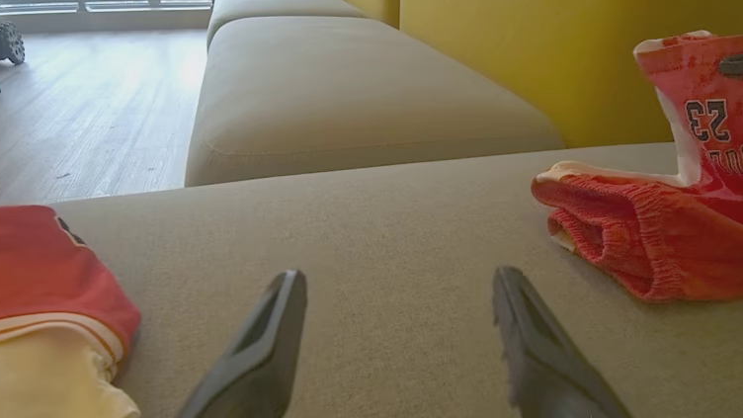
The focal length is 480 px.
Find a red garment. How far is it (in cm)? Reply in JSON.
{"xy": [723, 231], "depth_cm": 27.6}
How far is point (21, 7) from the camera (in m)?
3.21
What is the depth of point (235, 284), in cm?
30.7
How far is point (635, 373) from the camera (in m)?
0.26
